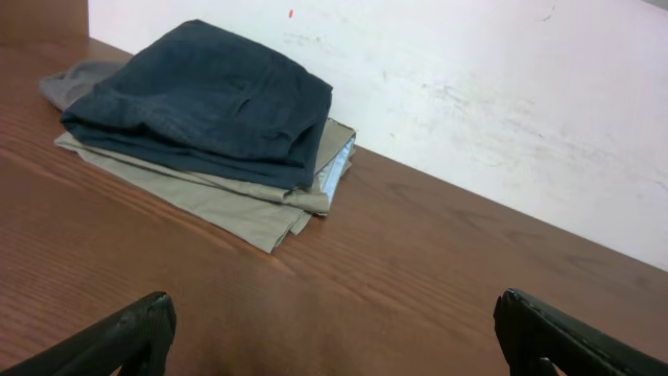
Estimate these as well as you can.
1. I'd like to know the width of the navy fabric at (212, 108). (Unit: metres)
About 0.251 m
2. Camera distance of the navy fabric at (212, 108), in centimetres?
About 41.0 cm
